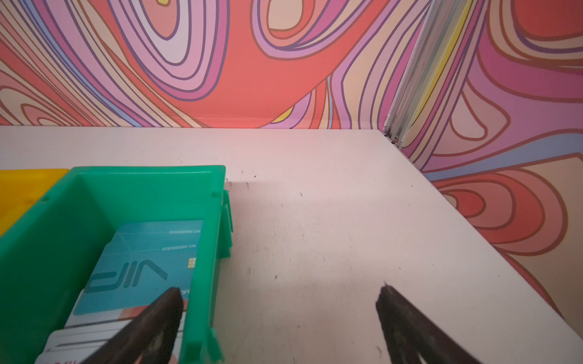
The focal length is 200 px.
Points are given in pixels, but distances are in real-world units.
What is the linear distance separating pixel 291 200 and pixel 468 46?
0.357 meters

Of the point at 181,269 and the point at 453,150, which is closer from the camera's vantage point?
the point at 181,269

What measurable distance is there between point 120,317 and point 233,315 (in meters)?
0.079

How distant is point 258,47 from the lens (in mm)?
362

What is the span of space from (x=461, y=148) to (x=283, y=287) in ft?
1.157

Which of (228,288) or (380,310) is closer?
(380,310)

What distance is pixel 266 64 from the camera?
37.9 cm

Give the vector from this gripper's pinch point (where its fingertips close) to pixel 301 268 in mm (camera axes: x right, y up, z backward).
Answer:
(21, -28, -102)

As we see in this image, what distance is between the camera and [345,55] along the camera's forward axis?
0.381 m

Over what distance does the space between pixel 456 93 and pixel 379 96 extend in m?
0.129

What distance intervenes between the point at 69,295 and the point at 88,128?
33.4cm

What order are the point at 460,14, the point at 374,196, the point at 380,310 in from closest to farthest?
the point at 380,310 < the point at 374,196 < the point at 460,14

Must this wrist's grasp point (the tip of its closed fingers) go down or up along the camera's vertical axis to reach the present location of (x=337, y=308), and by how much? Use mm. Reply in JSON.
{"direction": "down", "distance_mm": 50}

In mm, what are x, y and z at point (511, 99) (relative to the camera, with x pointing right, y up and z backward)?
(297, 100, -263)

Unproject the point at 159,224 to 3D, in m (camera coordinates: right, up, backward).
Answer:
(-0.123, -0.041, -0.206)

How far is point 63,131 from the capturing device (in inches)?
13.93

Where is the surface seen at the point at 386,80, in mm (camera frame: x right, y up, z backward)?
(213, 192, -413)

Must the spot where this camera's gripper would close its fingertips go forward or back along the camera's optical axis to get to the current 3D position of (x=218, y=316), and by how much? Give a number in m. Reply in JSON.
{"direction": "forward", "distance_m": 0.068}

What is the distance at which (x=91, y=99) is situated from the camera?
38.4 centimetres

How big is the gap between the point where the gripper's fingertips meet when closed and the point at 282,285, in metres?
0.097

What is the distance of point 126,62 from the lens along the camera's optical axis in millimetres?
358

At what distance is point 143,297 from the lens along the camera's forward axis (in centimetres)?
15.7

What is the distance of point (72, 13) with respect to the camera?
0.316 metres

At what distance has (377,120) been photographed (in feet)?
1.517

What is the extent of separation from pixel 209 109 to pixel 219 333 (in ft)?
1.215

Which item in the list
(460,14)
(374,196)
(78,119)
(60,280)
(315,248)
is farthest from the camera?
(78,119)
